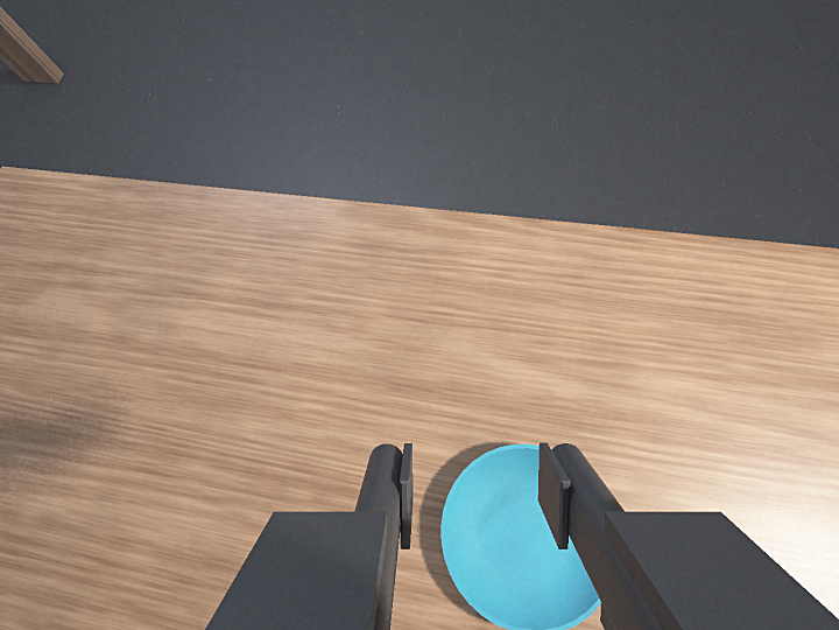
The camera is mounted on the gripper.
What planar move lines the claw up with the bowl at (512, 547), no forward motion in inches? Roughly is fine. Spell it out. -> Right two inches; down seven inches.
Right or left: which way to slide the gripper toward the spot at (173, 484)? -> Left.
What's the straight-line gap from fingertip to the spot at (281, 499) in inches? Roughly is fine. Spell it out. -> Thirteen inches.
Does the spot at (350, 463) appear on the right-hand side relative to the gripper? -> No.
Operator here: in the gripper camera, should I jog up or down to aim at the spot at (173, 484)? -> Down.
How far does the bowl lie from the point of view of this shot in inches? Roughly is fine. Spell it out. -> Fourteen inches.
